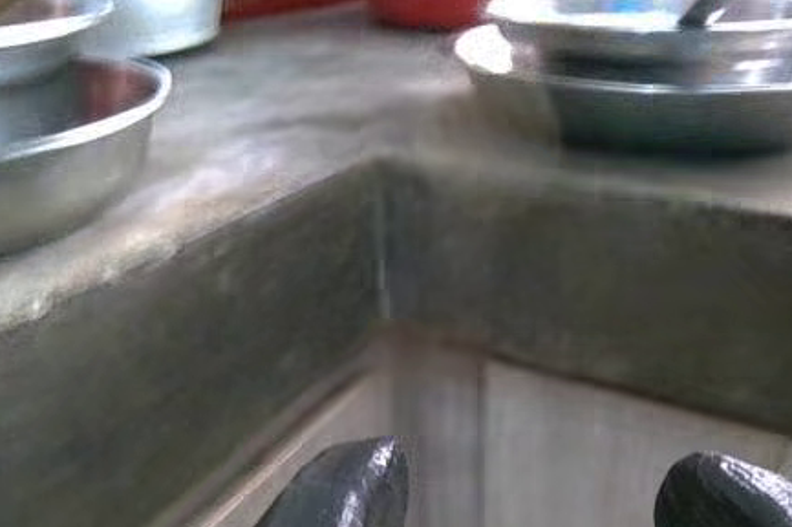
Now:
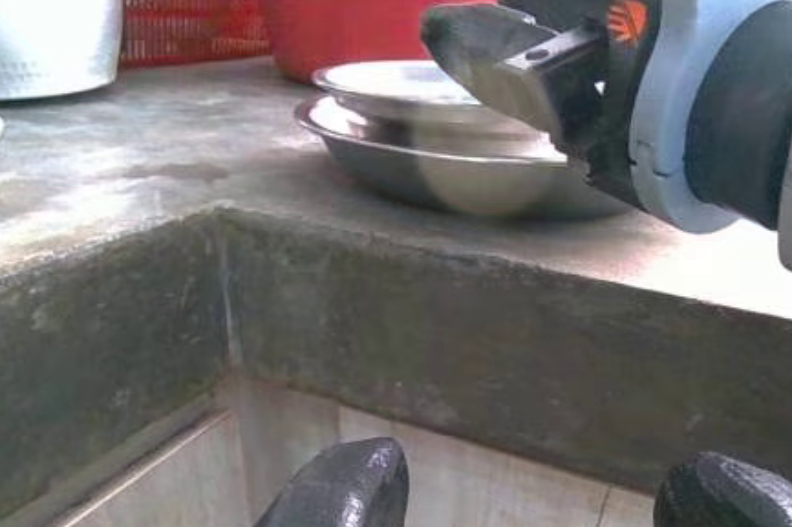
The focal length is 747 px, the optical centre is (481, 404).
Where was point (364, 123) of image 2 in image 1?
[531, 58]
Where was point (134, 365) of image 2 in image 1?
[302, 325]
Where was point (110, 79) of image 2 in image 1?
[217, 32]
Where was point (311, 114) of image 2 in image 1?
[458, 52]
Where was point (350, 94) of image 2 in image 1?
[521, 25]
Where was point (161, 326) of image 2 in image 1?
[325, 284]
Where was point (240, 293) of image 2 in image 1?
[395, 247]
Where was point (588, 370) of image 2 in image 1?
[789, 317]
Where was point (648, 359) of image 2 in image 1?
out of view
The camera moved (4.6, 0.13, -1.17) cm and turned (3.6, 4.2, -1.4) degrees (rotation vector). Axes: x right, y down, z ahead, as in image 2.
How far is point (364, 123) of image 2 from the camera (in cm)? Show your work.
Match in image 1: (531, 58)
Lens distortion: small
Corrected for the turn = (531, 58) rotated by (-3.6, -4.2, 1.4) degrees = (483, 115)
Parallax in x = 483 − 364 = 119 px
Pixels from centre = 483 − 481 = 2 px
Depth = (focal length × move right − pixels from centre × move ahead) / parallax = (747 × 4.6 − 2 × (-1.17)) / 119 = (3436.2 − (-2.34)) / 119 = 3438.54 / 119 = 28.9 cm
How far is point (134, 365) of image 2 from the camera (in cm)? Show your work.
Match in image 1: (302, 325)
Lens distortion: small
Corrected for the turn = (302, 325) rotated by (-3.6, -4.2, 1.4) degrees = (245, 366)
Parallax in x = 245 − 134 = 111 px
Pixels from centre = 245 − 481 = -236 px
Depth = (focal length × move right − pixels from centre × move ahead) / parallax = (747 × 4.6 − (-236) × (-1.17)) / 111 = (3436.2 − 276.12) / 111 = 3160.08 / 111 = 28.5 cm
